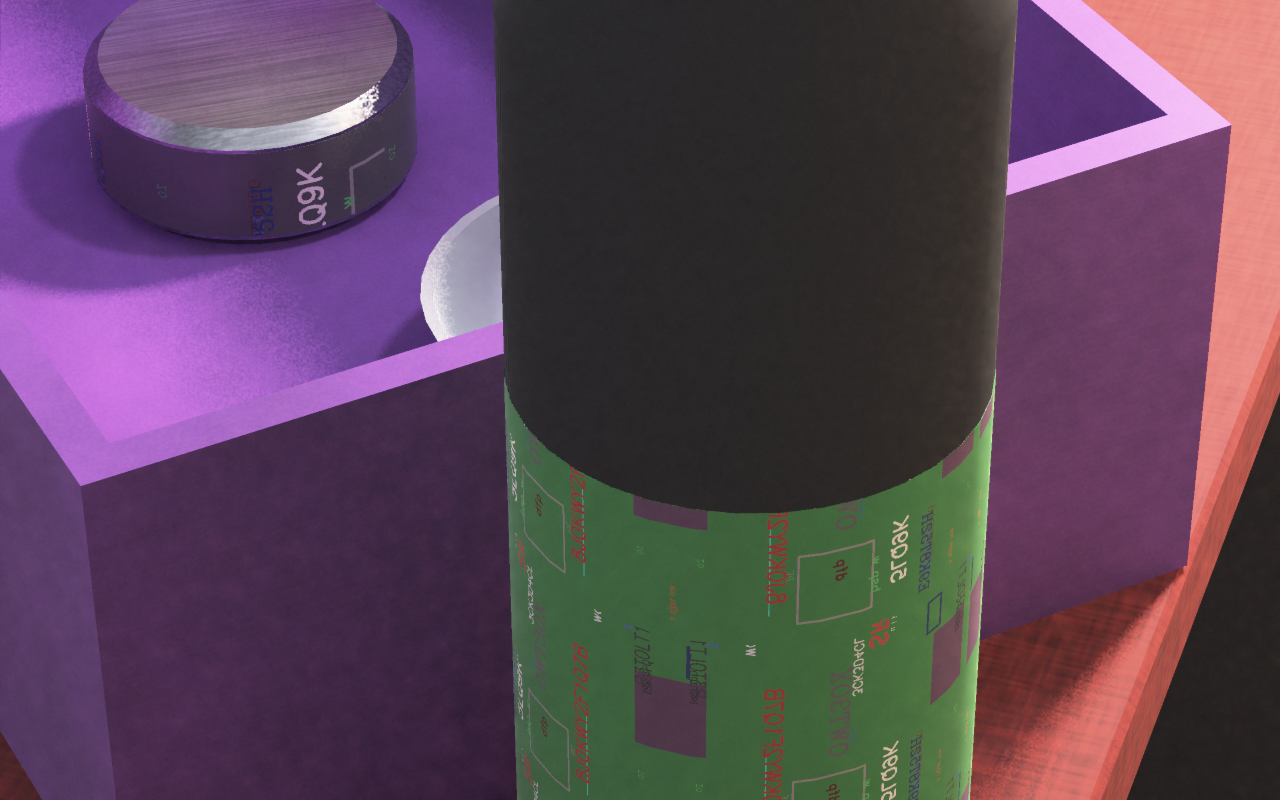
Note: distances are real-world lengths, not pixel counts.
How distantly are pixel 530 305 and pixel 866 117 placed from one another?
7.7 centimetres

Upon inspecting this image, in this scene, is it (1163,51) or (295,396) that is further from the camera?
(1163,51)

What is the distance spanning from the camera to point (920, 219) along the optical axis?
2.128 ft

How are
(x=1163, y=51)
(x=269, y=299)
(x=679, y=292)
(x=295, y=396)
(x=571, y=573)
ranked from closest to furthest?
(x=679, y=292) < (x=571, y=573) < (x=295, y=396) < (x=269, y=299) < (x=1163, y=51)

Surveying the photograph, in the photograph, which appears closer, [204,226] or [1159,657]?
[1159,657]

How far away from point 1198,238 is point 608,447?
219 mm

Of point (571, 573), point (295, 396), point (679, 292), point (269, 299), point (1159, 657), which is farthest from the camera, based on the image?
point (269, 299)

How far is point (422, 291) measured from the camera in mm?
944

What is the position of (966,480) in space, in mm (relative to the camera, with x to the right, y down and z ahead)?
(58, 14, 697)

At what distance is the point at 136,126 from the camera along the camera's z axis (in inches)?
39.11

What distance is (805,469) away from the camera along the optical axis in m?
0.669

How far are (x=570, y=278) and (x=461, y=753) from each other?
0.192 meters

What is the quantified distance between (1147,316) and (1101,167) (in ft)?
0.151

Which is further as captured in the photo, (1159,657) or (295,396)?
(1159,657)

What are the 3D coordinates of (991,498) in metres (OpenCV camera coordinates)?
(0.077, 0.021, 0.862)

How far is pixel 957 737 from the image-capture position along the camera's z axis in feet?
2.415

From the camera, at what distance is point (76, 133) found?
105.0 cm

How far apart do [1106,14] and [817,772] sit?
0.439 meters

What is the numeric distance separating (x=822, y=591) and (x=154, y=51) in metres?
0.385

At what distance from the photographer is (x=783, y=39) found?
0.625 metres

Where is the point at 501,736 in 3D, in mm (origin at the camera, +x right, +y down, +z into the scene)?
(-29, 70, 828)

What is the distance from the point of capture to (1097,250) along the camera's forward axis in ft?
2.743

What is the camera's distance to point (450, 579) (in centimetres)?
79.7
